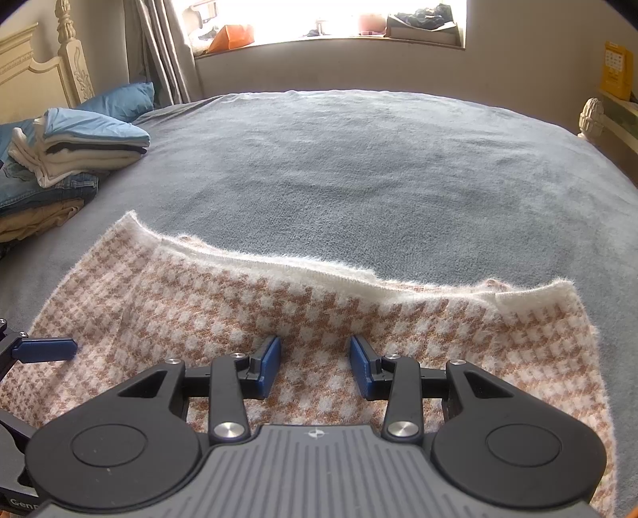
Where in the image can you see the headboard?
(24, 68)

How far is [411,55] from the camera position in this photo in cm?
104.2

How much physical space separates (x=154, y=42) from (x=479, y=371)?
5.589ft

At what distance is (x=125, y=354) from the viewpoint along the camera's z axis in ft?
0.511

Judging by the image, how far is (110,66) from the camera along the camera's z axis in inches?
38.46

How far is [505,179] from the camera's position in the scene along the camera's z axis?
1.065 feet

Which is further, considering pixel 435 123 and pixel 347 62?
pixel 347 62

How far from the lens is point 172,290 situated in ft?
0.570

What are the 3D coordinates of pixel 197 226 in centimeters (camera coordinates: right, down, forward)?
(-12.8, -4.6, 29.8)

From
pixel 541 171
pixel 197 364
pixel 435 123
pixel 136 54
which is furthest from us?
pixel 136 54

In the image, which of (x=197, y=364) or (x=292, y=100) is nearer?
(x=197, y=364)

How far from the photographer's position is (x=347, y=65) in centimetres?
115.9

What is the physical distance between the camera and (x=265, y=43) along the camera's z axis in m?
1.183

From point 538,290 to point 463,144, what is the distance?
34.0cm

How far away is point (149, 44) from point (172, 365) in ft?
5.444

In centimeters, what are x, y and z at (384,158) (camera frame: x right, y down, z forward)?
(9.1, -15.0, 37.2)

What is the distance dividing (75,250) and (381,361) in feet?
1.297

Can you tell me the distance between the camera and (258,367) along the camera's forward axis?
3.70 inches
